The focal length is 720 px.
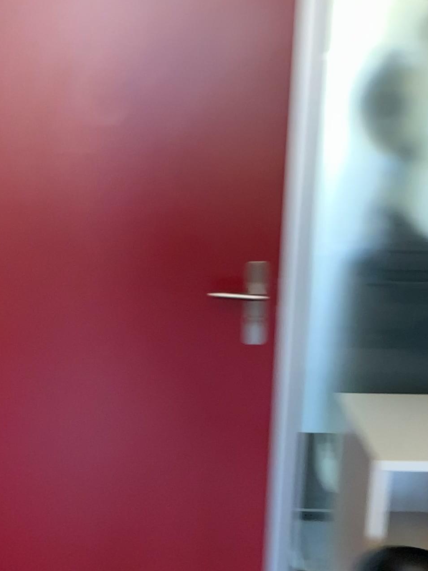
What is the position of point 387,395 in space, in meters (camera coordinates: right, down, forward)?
(0.46, 0.29, 1.88)

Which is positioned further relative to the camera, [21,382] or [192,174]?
[21,382]

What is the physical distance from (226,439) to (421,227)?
799mm

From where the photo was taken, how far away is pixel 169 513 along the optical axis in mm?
2066

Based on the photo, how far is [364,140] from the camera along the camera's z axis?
191 centimetres

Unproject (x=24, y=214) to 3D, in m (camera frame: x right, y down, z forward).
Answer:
(-0.48, -0.18, 1.87)

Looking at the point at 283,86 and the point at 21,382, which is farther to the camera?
the point at 21,382

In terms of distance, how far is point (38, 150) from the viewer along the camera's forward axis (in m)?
1.84

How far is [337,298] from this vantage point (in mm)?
1936

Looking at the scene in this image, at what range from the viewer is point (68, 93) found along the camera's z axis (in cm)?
180

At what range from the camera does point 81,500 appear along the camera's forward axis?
6.75 ft

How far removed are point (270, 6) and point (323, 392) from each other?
100 centimetres

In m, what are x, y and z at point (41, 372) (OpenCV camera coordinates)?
(-0.47, 0.24, 1.97)

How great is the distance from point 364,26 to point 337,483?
1319 millimetres

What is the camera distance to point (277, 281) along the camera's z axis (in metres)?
1.91

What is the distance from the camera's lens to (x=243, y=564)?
2.11 metres

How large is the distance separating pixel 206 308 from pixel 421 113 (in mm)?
768

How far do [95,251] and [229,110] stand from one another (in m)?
0.50

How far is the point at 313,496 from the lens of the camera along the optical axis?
208 cm

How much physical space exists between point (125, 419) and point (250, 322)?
0.45 m
